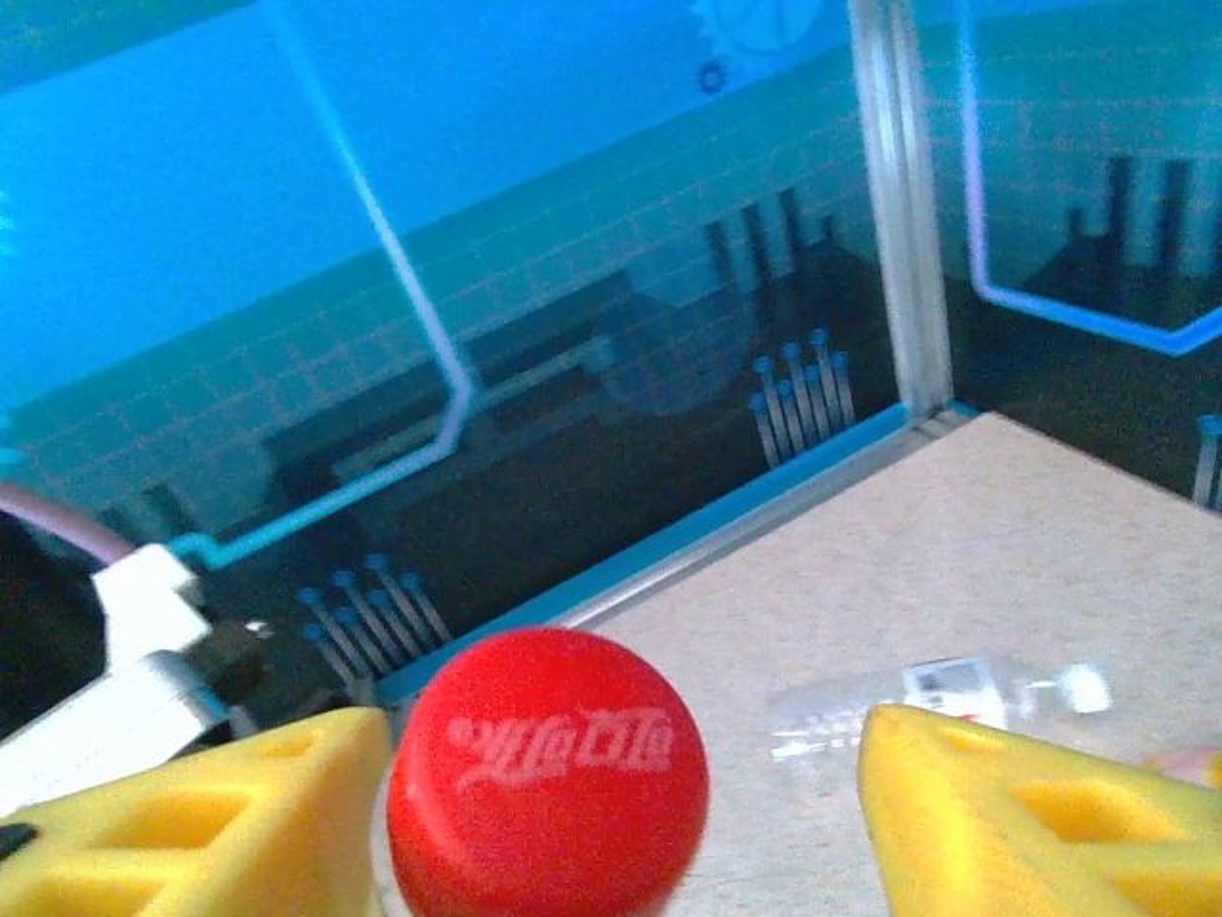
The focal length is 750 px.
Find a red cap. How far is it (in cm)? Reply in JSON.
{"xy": [548, 772], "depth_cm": 7.8}
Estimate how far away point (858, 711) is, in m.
0.53
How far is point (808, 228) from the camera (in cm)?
77.9
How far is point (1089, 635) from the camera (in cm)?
58.0
